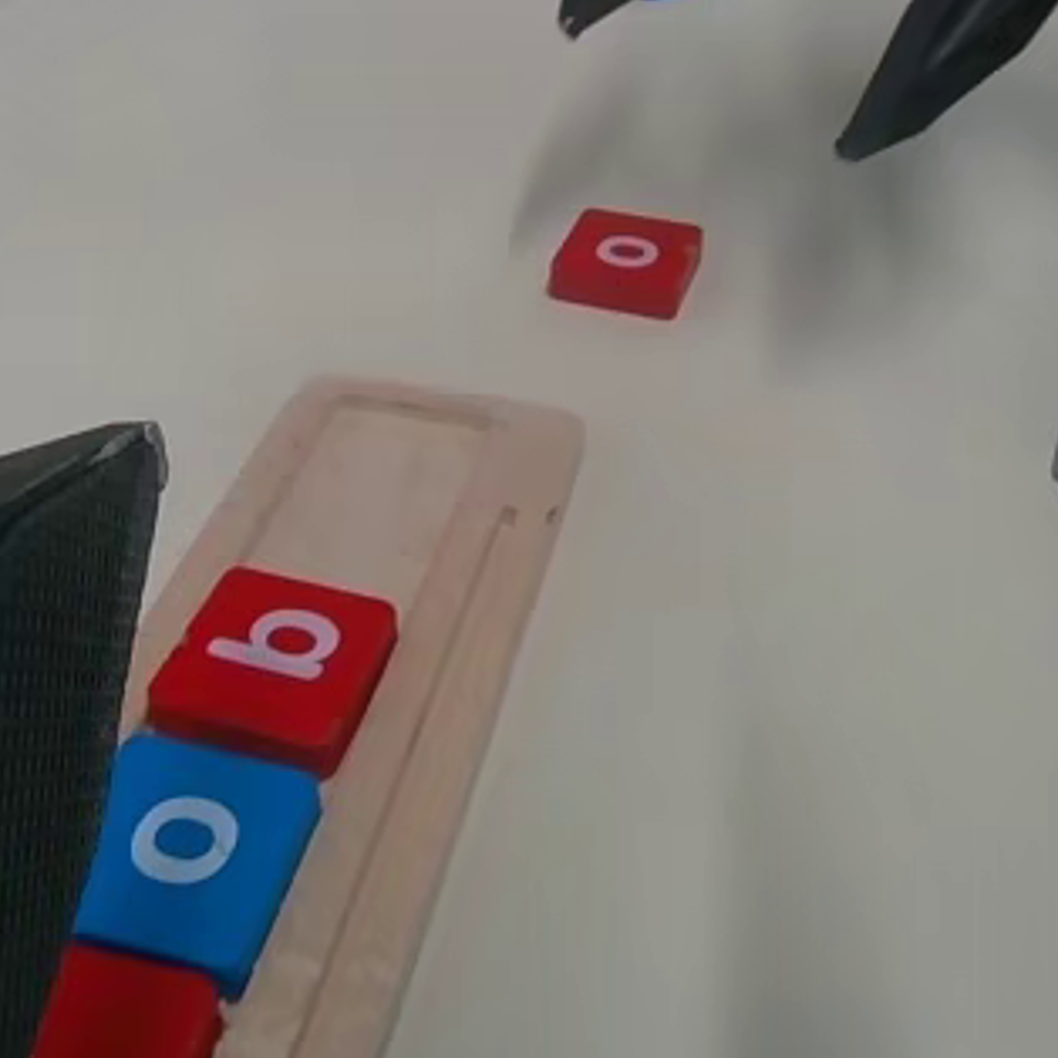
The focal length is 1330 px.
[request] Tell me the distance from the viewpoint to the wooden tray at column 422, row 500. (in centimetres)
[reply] 24.7 cm.
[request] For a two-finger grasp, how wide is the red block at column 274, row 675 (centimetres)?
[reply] 3.1 cm.
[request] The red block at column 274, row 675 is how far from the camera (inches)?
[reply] 7.9 in.
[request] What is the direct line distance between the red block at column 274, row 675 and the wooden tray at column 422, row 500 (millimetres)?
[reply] 54 mm.
